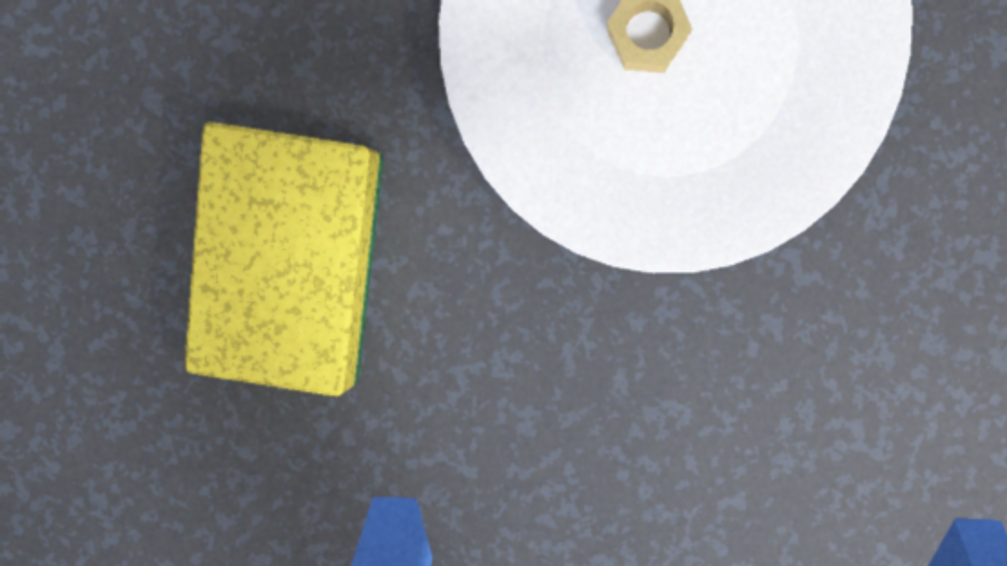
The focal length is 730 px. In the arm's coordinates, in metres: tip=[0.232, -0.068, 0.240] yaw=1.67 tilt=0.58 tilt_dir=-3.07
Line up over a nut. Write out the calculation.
Nut: pixel (643, 58)
Where the gripper would land: (627, 332)
Offset right in the picture ≈ 0.002 m
Offset up in the picture ≈ 0.123 m
Picture right, in the arm's axes = (cos(yaw), sin(yaw)) = (cos(1.67), sin(1.67)) = (-0.099, 0.995)
Picture up, in the arm's axes = (-sin(yaw), cos(yaw)) = (-0.995, -0.099)
Move = offset right * picture right + offset up * picture up = 0.002 * (-0.099, 0.995) + 0.123 * (-0.995, -0.099) = (-0.123, -0.010) m
New position = tip + move = (0.232, -0.068) + (-0.123, -0.010) = (0.109, -0.078) m
Distance to move = sqrt((-0.123)^2 + (-0.010)^2) = 0.123 m
Lined up before the move (within 0.02 m)? 0.123 >= 0.02, so no
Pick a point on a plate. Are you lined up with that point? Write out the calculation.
Plate: pixel (681, 131)
Where the gripper would land: (627, 332)
Offset right in the picture ≈ 0.022 m
Offset up in the picture ≈ 0.095 m
Picture right, in the arm's axes = (cos(yaw), sin(yaw)) = (cos(1.67), sin(1.67)) = (-0.099, 0.995)
Picture up, in the arm's axes = (-sin(yaw), cos(yaw)) = (-0.995, -0.099)
Move = offset right * picture right + offset up * picture up = 0.022 * (-0.099, 0.995) + 0.095 * (-0.995, -0.099) = (-0.097, 0.012) m
New position = tip + move = (0.232, -0.068) + (-0.097, 0.012) = (0.135, -0.056) m
Distance to move = sqrt((-0.097)^2 + 0.012^2) = 0.098 m
Lined up (within 0.02 m)? 0.098 >= 0.02, so no
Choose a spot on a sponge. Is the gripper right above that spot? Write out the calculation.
Sponge: pixel (282, 258)
Where the gripper would land: (627, 332)
Offset right in the picture ≈ -0.157 m
Offset up in the picture ≈ 0.034 m
Picture right, in the arm's axes = (cos(yaw), sin(yaw)) = (cos(1.67), sin(1.67)) = (-0.099, 0.995)
Picture up, in the arm's axes = (-sin(yaw), cos(yaw)) = (-0.995, -0.099)
Move = offset right * picture right + offset up * picture up = -0.157 * (-0.099, 0.995) + 0.034 * (-0.995, -0.099) = (-0.018, -0.160) m
New position = tip + move = (0.232, -0.068) + (-0.018, -0.160) = (0.214, -0.228) m
Distance to move = sqrt((-0.018)^2 + (-0.160)^2) = 0.161 m
Lined up (within 0.02 m)? 0.161 >= 0.02, so no
